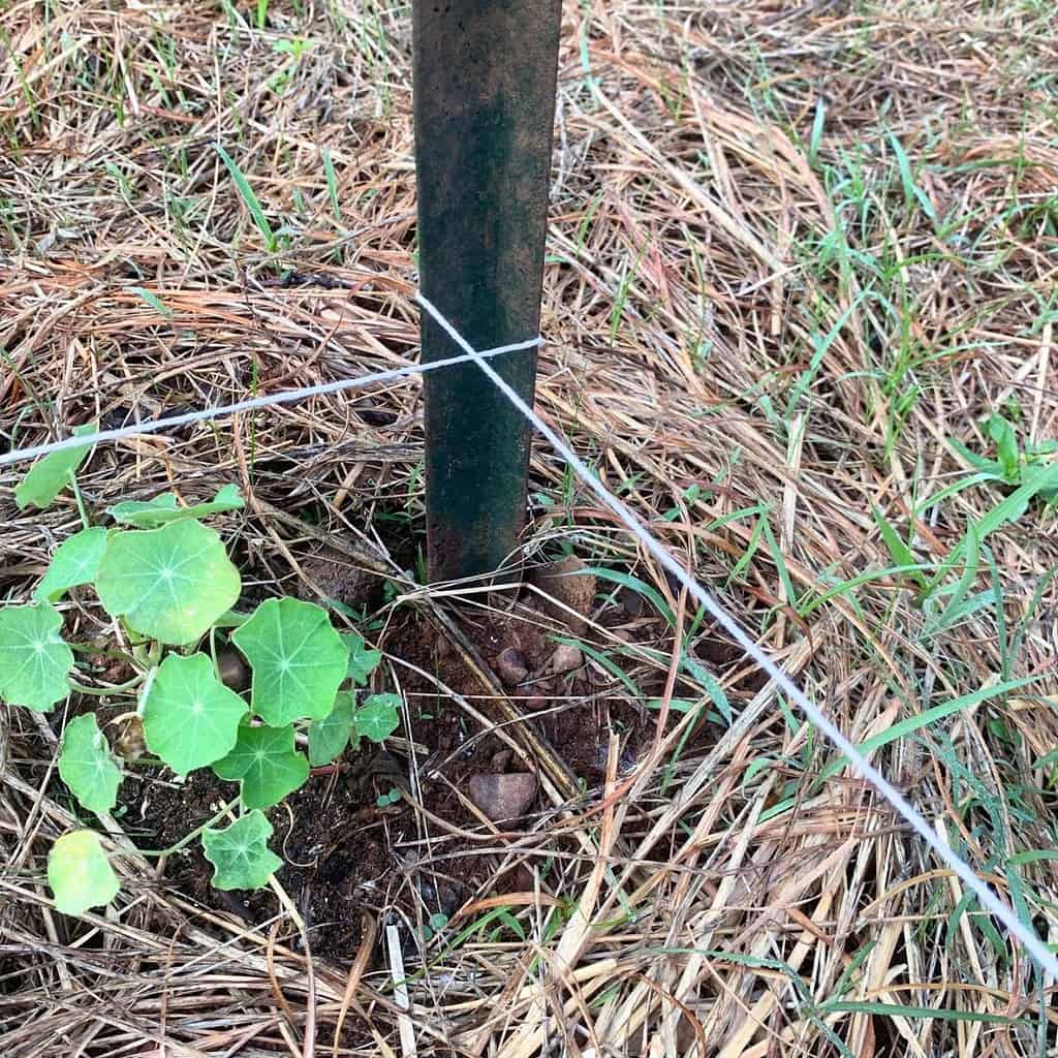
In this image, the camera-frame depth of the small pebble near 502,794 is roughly 24.1 inches.
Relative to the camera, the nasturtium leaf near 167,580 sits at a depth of 21.3 inches.
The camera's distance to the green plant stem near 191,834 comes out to 21.8 inches.
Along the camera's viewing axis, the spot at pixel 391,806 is 24.1 inches out.
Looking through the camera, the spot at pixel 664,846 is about 23.6 inches away.
